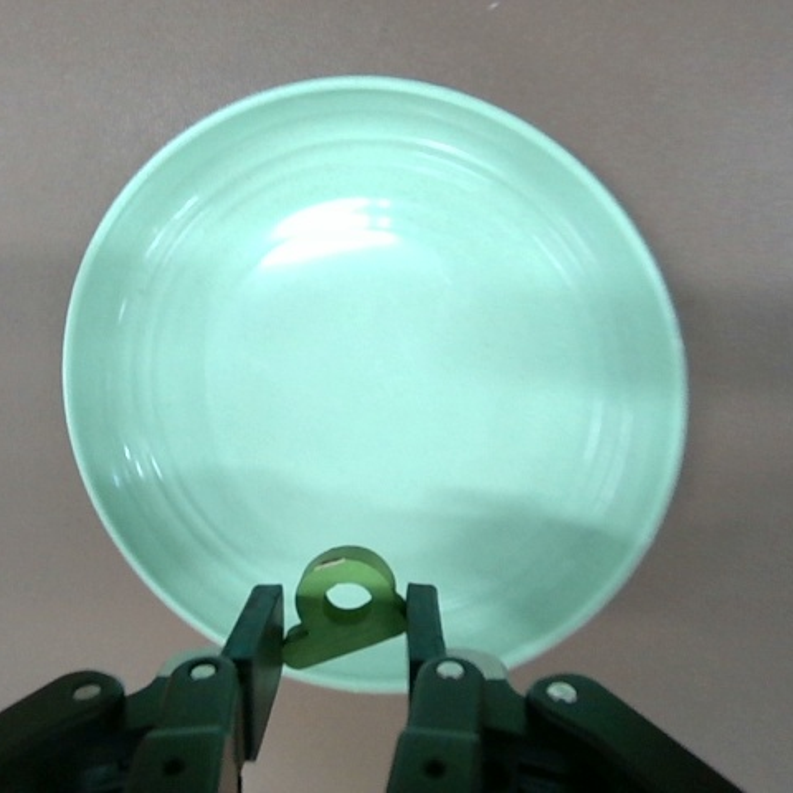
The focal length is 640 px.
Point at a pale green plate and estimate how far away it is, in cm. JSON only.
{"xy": [377, 365], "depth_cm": 22.0}
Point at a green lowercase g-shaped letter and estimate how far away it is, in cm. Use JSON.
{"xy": [341, 600], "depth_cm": 16.1}
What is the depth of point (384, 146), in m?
0.197
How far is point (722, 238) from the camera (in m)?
0.199
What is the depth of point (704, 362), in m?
0.209
